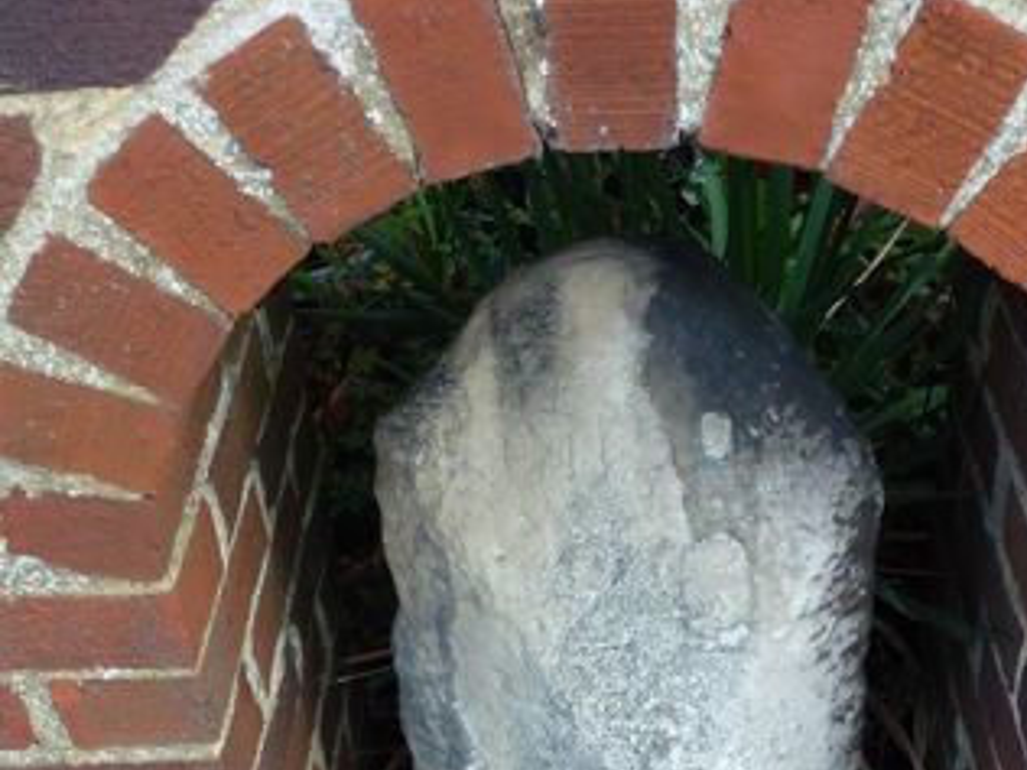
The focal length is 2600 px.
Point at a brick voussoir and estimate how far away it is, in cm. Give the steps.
Position in the image: (307, 131)
Opposite edges: (238, 47), (372, 212)
Span in the image = √((372 - 238)² + (212 - 47)²) = 213 px
Actual span ≈ 10.2 cm
Depth = focal length · actual span / span in the image = 2600 · 10.2 / 213 = 124.5 cm
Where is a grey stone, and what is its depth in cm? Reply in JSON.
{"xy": [632, 674], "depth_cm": 149.9}
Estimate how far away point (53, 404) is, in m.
1.311
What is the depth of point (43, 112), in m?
1.234
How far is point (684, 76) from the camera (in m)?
1.235
